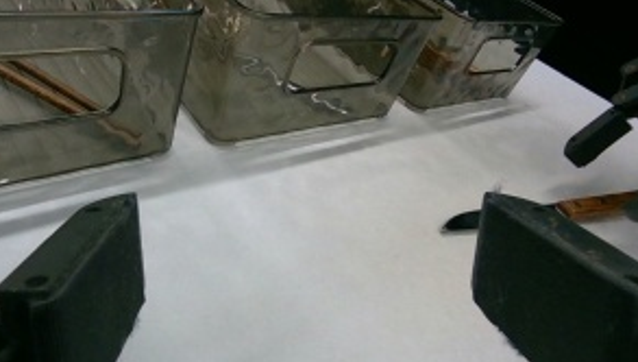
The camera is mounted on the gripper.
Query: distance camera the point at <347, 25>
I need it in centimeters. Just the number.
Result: 25
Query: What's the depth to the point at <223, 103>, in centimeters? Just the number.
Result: 24
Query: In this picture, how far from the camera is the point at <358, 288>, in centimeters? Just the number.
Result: 21
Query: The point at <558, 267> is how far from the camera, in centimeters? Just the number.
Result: 8
